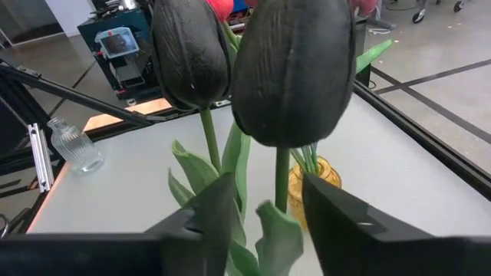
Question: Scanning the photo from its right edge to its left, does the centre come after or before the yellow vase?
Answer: After.

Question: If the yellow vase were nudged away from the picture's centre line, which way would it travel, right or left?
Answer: Right.

